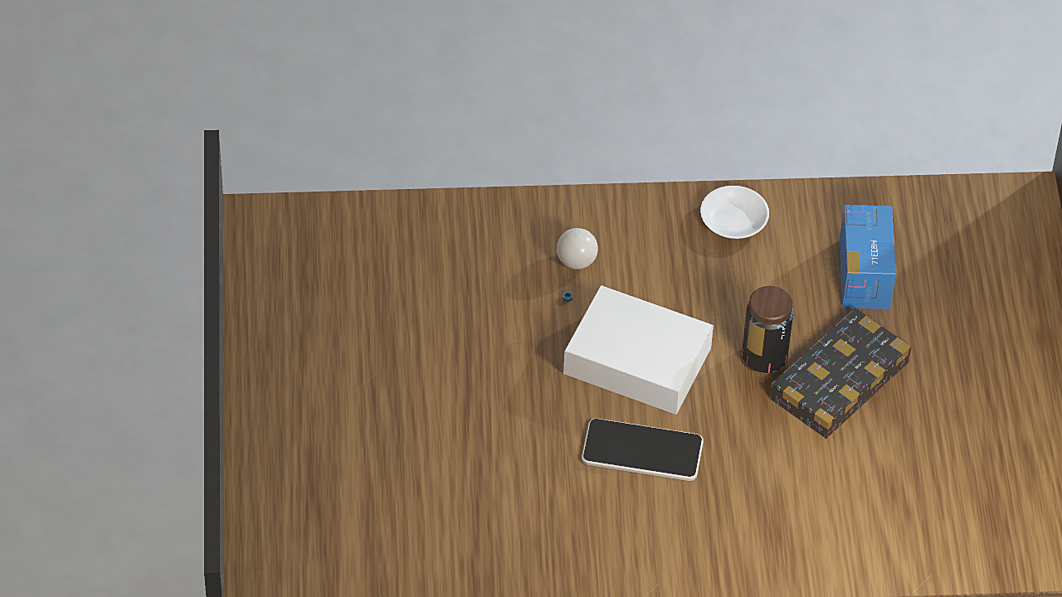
Operator: How far is the bowl at pixel (x=734, y=211) from me, looking through this camera? Use metres. No need to be exact. Reply in plain English.
Robot: Estimated at 5.1 m.
Operator: What distance separates the box at pixel (x=638, y=349) from the camera? Use metres. No need to be exact. Reply in plain English.
Robot: 4.9 m, roughly.
Operator: Is the jar at pixel (x=767, y=329) more remote from the camera than the spot at pixel (x=341, y=177)? Reply YES or NO.
Robot: NO.
Operator: Estimate the camera's range to the ball at pixel (x=577, y=248). Use metres. No need to be exact. Reply in plain English.
Robot: I'd estimate 5.0 m.
Operator: please estimate depth for the spot at pixel (x=874, y=280)
Use metres. No need to be exact. Reply in plain English.
Robot: Approximately 5.0 m.
